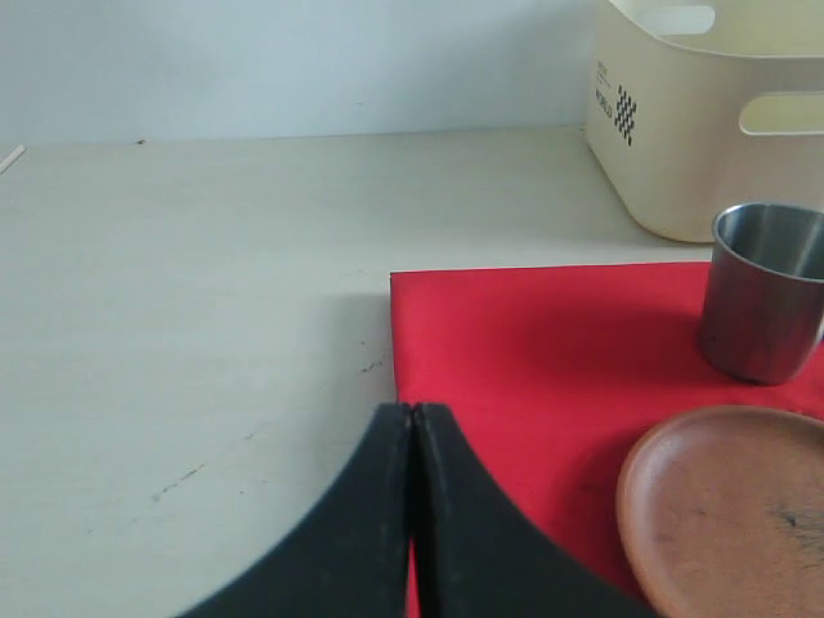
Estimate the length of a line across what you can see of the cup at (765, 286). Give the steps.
True span ≈ 9.9 cm
Edges: (753, 381), (777, 203)
Apparent span = √((777 - 753)² + (381 - 203)²) = 180 px
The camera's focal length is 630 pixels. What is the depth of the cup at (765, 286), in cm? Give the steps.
Distance from the camera = focal length × true span / apparent span = 630 × 9.9 / 180 = 34.6 cm
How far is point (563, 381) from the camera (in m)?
0.353
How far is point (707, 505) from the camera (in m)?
0.280
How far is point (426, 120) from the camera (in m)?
0.657
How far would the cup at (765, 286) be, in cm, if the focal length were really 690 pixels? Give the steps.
Distance from the camera = focal length × true span / apparent span = 690 × 9.9 / 180 = 38.0 cm
